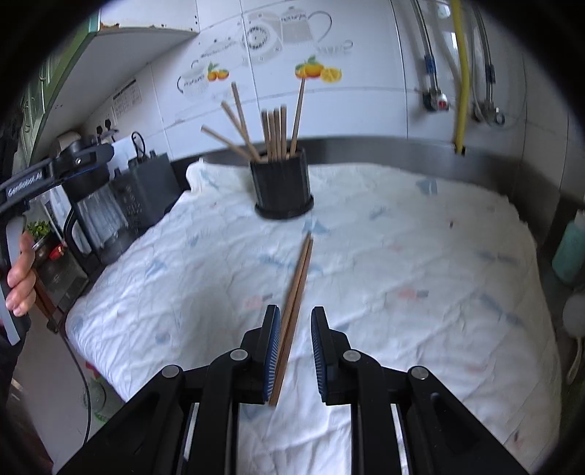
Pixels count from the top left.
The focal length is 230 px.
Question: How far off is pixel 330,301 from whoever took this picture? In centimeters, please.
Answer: 23.9

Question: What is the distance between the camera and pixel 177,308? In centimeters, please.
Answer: 25.8

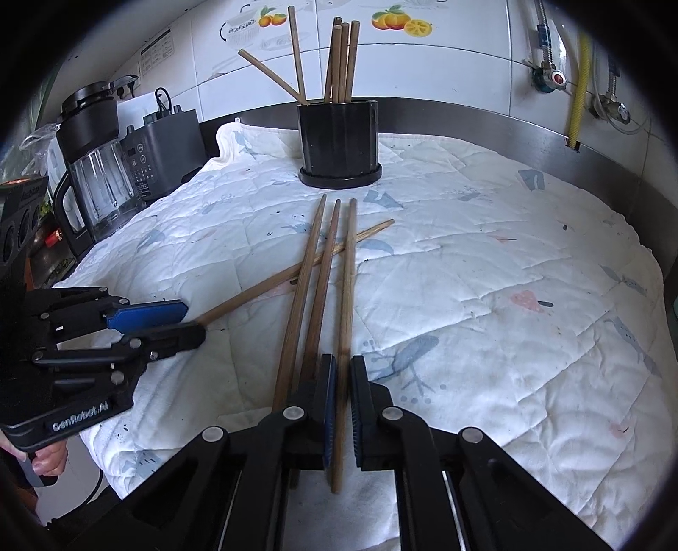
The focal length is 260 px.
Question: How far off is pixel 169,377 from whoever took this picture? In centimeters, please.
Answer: 12.4

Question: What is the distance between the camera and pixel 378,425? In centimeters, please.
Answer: 7.6

